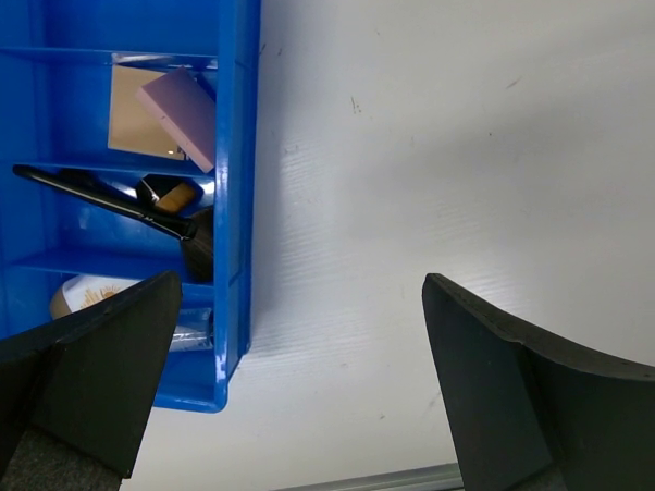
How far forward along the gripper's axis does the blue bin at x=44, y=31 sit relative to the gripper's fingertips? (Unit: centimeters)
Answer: 26.7
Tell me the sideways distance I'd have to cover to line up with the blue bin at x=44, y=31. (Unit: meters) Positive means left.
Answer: +0.223
